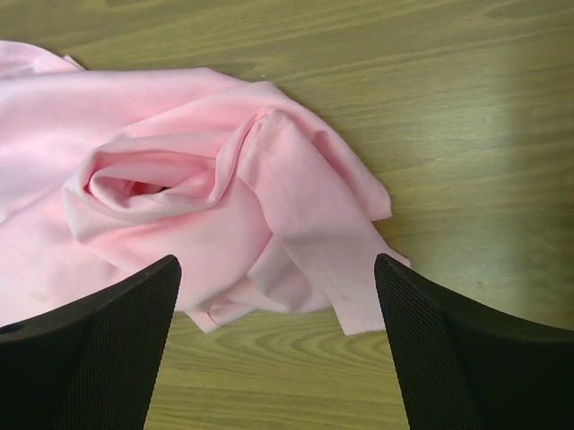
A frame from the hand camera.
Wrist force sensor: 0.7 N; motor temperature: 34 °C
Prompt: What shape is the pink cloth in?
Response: Crumpled and irregular

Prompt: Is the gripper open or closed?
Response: Open

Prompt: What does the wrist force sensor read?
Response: The wrist force sensor reads 0.7 N.

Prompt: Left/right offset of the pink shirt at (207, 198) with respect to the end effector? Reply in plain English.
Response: 42 millimetres to the left or so.

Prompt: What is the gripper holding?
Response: Nothing

